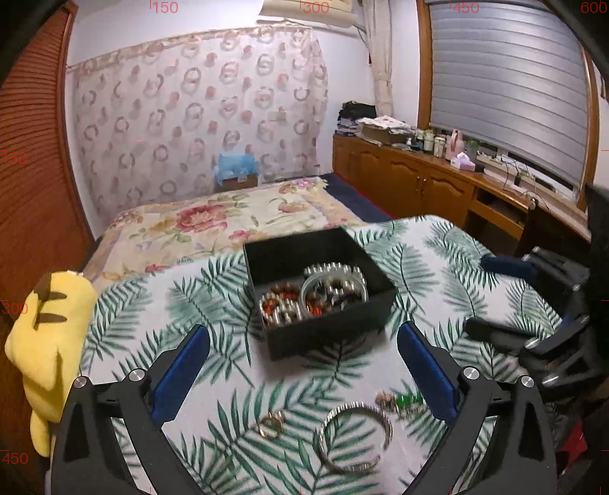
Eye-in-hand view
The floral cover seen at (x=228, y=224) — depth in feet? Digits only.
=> 3.4
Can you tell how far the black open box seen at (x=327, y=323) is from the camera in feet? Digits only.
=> 0.6
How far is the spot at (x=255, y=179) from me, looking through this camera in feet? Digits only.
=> 6.1
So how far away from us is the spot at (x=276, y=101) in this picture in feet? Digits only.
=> 5.6
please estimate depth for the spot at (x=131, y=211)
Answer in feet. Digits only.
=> 3.5
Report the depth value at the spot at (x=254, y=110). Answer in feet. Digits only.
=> 5.6
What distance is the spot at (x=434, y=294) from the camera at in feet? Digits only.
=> 0.9
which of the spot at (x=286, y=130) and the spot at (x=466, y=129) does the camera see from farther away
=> spot at (x=286, y=130)
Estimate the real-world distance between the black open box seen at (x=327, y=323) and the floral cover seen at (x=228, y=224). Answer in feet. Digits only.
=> 3.1
